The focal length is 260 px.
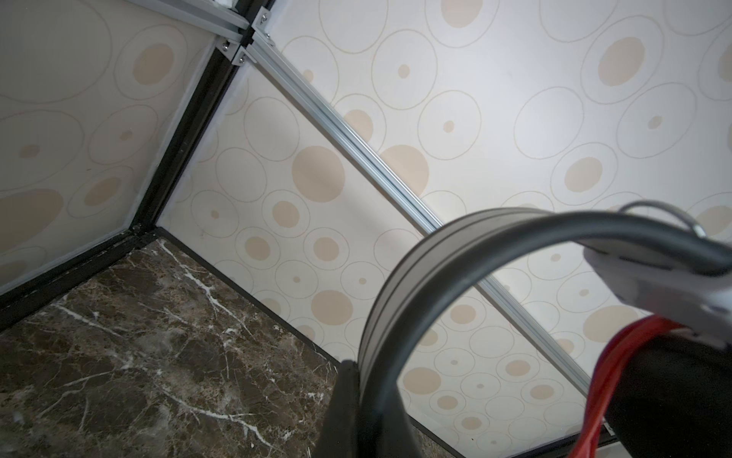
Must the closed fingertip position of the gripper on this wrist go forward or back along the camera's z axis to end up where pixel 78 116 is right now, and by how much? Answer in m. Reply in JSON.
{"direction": "forward", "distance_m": 0.197}

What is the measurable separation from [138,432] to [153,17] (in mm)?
489

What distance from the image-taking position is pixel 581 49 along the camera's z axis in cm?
37.8

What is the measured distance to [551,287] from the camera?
549 mm

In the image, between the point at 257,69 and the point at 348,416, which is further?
the point at 257,69

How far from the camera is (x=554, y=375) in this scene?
657mm

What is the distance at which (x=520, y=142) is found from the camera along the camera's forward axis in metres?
0.438

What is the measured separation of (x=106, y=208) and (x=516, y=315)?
0.816 m

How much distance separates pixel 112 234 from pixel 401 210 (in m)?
0.580

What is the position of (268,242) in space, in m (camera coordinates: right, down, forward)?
(-0.211, 0.029, 0.576)

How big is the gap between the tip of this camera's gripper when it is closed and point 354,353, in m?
0.655

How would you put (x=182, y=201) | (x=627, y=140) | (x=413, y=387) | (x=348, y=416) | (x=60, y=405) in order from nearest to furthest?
(x=348, y=416) → (x=60, y=405) → (x=627, y=140) → (x=182, y=201) → (x=413, y=387)

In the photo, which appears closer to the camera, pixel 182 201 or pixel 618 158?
pixel 618 158

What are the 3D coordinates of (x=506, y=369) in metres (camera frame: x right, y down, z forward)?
(0.375, 0.342, 0.669)

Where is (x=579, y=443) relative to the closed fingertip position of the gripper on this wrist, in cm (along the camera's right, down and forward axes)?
(10.9, 4.9, 3.3)

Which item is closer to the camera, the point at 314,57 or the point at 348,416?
the point at 348,416

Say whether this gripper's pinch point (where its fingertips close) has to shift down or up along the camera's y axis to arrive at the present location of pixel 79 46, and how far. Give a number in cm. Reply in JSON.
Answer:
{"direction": "up", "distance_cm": 21.4}

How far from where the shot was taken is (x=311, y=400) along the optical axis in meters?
0.557

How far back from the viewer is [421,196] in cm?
49.5

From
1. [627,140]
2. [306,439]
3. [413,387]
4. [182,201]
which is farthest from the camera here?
[413,387]

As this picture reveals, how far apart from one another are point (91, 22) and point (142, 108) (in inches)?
5.54

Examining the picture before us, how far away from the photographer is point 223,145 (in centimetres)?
49.2

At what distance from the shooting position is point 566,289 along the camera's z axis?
0.547 metres

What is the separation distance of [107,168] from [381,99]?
0.436 metres

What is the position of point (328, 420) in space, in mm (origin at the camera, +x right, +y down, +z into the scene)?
(-9, 48, 68)

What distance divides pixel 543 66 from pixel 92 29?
21.89 inches

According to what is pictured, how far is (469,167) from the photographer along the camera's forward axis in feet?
1.523
